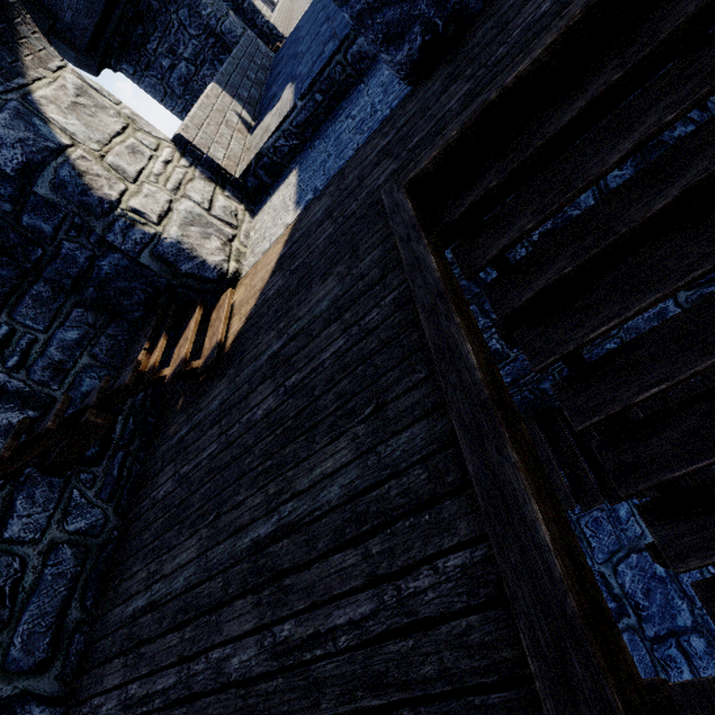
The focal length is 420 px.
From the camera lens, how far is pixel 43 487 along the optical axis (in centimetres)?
382

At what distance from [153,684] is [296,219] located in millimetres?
4152

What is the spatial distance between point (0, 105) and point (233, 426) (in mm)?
3931

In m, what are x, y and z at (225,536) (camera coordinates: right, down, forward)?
(-0.83, 1.12, 2.62)

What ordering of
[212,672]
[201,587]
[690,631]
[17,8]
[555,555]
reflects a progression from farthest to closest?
[690,631], [17,8], [201,587], [212,672], [555,555]

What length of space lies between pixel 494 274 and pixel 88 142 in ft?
16.8

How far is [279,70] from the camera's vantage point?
395 inches

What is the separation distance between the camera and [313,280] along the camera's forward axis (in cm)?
349

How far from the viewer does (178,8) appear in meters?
12.2

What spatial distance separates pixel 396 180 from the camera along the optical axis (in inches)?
121

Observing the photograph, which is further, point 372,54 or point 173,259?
point 372,54

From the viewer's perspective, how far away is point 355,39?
5.28m

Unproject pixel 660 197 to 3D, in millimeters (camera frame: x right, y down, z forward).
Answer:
(1570, -836, 2231)

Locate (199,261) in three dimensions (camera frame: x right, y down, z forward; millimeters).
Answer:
(-1872, -1141, 4845)

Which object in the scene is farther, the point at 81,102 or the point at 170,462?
the point at 81,102

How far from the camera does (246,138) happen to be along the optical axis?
7580 millimetres

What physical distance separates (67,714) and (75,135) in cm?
533

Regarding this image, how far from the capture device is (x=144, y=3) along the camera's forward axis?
12.0m

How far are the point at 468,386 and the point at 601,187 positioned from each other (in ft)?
14.8

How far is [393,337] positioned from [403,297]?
0.26 meters

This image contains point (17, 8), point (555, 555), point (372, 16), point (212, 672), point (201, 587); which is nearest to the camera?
point (555, 555)

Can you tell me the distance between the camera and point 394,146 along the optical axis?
3.60 meters

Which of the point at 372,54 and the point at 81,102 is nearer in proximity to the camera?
the point at 81,102
